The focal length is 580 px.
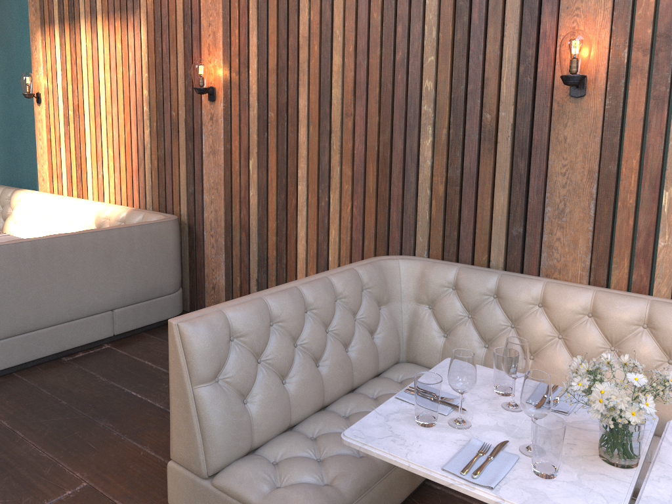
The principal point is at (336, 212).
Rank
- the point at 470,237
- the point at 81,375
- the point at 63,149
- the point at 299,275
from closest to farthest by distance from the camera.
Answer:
the point at 470,237 < the point at 81,375 < the point at 299,275 < the point at 63,149

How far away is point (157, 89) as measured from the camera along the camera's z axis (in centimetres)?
494

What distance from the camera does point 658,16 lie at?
8.77ft

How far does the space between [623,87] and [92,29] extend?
464cm

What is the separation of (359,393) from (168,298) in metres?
2.30

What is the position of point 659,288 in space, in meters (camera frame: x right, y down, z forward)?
(1.55, 0.36, 2.79)

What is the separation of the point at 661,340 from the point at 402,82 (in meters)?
1.95

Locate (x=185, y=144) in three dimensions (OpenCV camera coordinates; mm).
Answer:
(-1245, -563, 4801)

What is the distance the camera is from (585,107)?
2.92 m

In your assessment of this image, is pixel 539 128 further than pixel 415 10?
No

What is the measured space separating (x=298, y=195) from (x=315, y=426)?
6.16 feet

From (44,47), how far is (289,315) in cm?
486

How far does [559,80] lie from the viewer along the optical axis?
117 inches

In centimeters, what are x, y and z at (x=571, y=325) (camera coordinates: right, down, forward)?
(115, 55, 284)

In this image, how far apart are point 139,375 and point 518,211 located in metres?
2.57

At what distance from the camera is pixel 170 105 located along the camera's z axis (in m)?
4.87

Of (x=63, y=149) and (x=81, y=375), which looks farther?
(x=63, y=149)

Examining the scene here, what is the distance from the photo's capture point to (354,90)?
374 cm

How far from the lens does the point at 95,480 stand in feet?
8.73

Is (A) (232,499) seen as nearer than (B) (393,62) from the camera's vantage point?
Yes

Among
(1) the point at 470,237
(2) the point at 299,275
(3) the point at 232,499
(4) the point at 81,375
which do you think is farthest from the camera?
(2) the point at 299,275

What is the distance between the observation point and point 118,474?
271cm

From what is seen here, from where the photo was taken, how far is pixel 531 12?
3.01 metres
